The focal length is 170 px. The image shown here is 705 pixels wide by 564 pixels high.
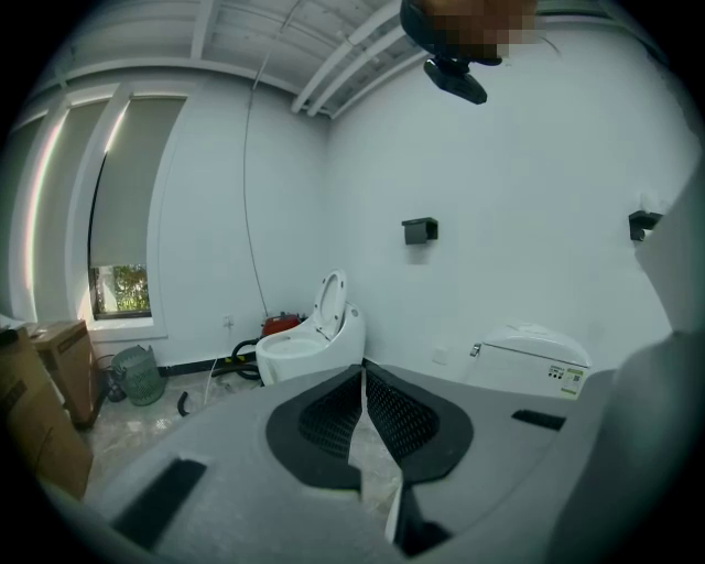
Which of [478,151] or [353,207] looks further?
[353,207]

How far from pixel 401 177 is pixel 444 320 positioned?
90.9 centimetres

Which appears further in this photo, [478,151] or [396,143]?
[396,143]

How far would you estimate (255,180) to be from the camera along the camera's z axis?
3.842 ft

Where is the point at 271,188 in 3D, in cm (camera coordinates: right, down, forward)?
(-75.7, -83.0, 127.0)

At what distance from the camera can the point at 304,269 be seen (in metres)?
1.55

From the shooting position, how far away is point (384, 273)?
1.12 meters

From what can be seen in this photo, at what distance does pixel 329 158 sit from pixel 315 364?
1873 mm

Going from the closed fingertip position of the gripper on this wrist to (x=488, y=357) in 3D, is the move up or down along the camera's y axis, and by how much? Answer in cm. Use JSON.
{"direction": "down", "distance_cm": 19.3}

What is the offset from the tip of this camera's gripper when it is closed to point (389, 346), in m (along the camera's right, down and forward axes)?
(0.223, 0.405, 1.020)

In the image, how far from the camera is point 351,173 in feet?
4.20

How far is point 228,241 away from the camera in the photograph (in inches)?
44.20

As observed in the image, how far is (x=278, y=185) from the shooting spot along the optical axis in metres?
1.30

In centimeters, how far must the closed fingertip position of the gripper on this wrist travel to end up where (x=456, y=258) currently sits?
84.9

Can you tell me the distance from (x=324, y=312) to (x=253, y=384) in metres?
0.77

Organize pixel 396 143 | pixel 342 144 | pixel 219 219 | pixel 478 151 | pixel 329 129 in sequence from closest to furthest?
pixel 478 151 → pixel 396 143 → pixel 219 219 → pixel 342 144 → pixel 329 129

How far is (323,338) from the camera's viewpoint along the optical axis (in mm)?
983

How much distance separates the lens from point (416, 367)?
972 millimetres

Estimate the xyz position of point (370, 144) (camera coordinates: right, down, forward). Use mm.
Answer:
(109, -1093, 1099)

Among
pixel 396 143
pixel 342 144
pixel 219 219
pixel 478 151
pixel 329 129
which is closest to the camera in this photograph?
pixel 478 151

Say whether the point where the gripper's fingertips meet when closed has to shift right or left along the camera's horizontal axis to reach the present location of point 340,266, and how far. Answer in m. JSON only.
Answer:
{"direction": "left", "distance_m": 0.150}

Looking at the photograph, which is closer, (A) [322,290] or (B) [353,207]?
(A) [322,290]

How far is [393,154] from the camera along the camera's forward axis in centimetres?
96.6

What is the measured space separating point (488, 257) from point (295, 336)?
1.22m

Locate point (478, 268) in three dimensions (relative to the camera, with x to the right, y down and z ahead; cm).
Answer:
(58.4, -6.7, 69.6)

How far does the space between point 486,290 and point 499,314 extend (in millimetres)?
132

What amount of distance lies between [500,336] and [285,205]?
1702 millimetres
